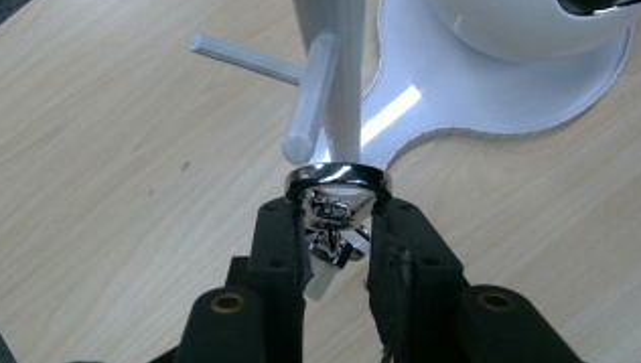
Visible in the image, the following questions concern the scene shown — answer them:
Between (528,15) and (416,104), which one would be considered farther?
(416,104)

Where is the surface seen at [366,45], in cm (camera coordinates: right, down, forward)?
(3.3, -10.0, 33.1)

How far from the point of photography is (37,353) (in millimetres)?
314

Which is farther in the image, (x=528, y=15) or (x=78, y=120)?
(x=78, y=120)

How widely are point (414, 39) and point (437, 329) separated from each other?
0.28m

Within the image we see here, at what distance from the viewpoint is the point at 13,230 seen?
0.33 meters

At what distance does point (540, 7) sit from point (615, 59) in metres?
0.11

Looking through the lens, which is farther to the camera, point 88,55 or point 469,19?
point 88,55

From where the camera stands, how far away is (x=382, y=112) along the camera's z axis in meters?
0.31

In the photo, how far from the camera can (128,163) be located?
1.099 ft

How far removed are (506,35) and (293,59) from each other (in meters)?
0.15

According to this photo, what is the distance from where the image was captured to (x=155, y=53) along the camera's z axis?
35.1 centimetres

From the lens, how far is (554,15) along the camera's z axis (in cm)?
23.2

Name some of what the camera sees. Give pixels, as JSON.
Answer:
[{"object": "silver key ring", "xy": [337, 179]}, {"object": "short side peg", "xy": [311, 112]}]

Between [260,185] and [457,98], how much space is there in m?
0.15

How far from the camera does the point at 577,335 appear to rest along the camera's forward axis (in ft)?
0.94

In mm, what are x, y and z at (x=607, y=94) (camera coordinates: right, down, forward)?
(197, -60, 313)

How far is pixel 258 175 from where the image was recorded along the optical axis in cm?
32.4
